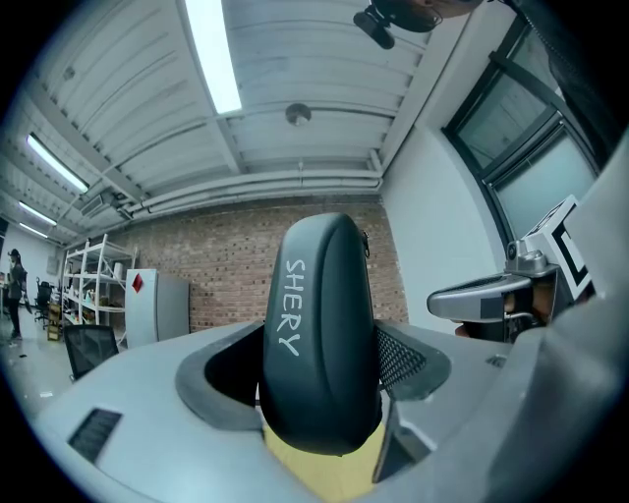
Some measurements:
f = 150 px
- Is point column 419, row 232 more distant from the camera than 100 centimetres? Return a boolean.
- true
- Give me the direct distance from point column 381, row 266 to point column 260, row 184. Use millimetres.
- 1776 millimetres
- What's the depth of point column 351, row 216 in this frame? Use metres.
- 1.927 metres
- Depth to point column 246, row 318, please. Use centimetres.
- 144.7 centimetres
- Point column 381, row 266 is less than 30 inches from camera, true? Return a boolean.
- false
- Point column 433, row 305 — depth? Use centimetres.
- 12.7 centimetres
